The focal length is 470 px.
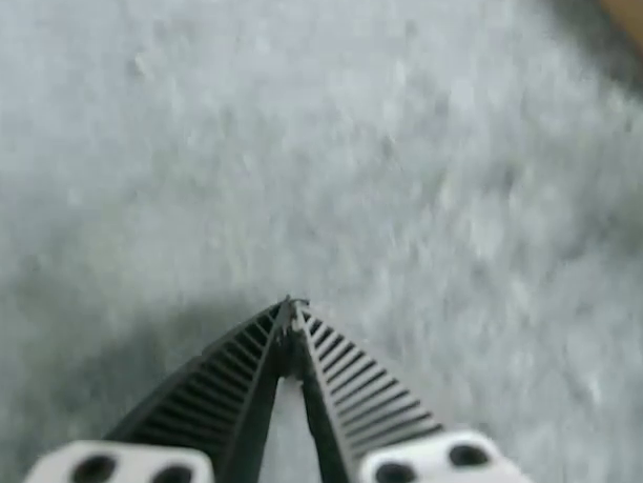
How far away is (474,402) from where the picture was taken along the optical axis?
14.8 cm

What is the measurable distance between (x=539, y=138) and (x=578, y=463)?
118 mm

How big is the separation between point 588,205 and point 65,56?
0.254 m

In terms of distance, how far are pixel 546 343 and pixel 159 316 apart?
133 millimetres

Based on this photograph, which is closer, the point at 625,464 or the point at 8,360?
the point at 625,464

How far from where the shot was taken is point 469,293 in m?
0.164

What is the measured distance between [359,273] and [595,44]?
0.498 ft

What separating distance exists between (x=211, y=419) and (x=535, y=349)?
11.2 cm

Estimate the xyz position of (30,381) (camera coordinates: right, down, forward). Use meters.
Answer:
(-0.101, 0.049, 0.166)

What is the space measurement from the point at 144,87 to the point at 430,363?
0.589ft

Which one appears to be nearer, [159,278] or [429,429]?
[429,429]

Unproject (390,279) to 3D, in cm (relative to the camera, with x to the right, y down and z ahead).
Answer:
(2.4, 1.3, 16.8)

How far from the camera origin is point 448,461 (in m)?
0.073

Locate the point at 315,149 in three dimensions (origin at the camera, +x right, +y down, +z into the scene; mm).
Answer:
(-2, -38, 198)

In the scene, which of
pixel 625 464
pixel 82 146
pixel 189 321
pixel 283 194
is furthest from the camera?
pixel 82 146

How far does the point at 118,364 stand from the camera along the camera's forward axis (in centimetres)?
16.5

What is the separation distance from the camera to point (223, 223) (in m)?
0.186

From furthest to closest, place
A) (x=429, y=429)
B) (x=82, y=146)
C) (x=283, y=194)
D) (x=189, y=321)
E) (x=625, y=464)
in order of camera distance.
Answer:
(x=82, y=146) → (x=283, y=194) → (x=189, y=321) → (x=625, y=464) → (x=429, y=429)

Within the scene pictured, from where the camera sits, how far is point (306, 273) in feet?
0.566

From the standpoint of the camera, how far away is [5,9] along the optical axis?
0.270 m

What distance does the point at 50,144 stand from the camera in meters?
0.215

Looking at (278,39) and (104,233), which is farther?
(278,39)

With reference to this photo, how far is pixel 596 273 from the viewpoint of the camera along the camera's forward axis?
6.40 inches
